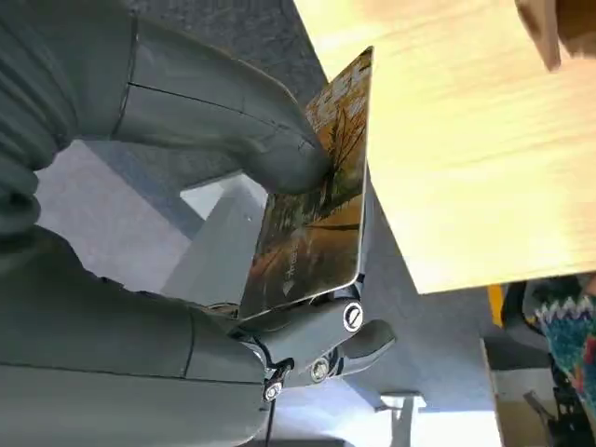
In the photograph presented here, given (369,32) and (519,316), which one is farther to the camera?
(519,316)

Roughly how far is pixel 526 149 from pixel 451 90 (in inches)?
3.38

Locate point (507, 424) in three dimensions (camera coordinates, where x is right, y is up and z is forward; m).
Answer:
(1.051, -1.010, 1.961)

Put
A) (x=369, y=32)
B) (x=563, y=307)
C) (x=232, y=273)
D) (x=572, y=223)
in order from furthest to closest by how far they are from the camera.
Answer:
(x=232, y=273) > (x=563, y=307) > (x=572, y=223) > (x=369, y=32)

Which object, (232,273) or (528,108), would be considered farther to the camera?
(232,273)

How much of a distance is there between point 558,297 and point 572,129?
19.33 inches

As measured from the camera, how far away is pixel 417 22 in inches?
9.94

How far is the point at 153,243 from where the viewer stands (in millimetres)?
1840

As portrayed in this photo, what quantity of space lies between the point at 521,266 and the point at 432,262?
0.315ft

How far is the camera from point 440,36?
0.257 m

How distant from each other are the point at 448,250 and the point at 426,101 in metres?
0.186

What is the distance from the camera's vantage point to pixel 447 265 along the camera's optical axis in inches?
17.47

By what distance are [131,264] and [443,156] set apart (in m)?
1.912

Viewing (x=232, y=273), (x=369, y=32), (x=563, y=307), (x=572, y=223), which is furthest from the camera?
(x=232, y=273)

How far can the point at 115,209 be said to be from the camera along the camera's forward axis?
1.664 m

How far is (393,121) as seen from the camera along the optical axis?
0.310 m

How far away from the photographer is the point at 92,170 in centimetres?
150.3

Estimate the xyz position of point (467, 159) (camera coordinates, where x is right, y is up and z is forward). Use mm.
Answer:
(141, 53, 329)

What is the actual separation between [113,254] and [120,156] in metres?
0.674

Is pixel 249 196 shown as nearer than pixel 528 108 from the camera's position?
No

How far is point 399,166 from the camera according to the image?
1.124ft

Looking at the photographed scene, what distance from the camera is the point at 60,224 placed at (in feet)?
5.850

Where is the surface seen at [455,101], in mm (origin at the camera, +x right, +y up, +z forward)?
(116, 90, 290)
